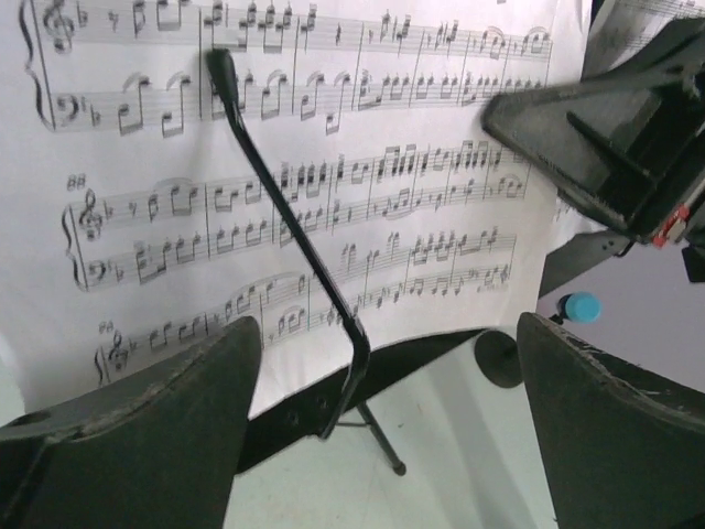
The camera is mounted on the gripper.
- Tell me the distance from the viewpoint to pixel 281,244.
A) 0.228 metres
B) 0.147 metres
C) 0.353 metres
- B) 0.147 metres
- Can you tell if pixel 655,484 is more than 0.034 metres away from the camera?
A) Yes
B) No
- A) Yes
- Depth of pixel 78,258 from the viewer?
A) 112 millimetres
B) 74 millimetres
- A) 112 millimetres
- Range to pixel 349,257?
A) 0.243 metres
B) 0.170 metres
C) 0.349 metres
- B) 0.170 metres
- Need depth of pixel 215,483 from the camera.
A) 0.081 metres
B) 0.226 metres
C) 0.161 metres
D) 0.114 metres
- D) 0.114 metres
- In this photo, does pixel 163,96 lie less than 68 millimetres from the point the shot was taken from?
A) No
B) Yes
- A) No
